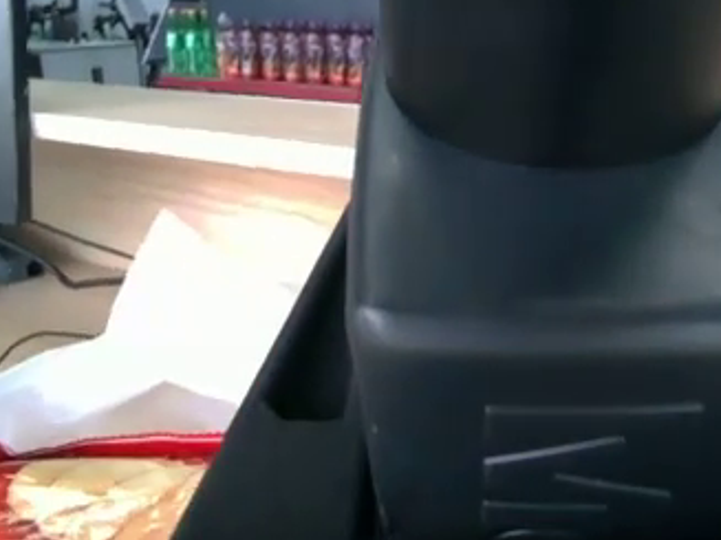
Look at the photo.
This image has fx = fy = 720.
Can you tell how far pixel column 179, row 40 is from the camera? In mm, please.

2019

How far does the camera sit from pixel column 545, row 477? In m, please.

0.065

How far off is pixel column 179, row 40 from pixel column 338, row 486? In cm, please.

210.6

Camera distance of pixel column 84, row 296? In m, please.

0.569

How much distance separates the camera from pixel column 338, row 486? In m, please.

0.075

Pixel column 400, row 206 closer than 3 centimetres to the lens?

Nope.

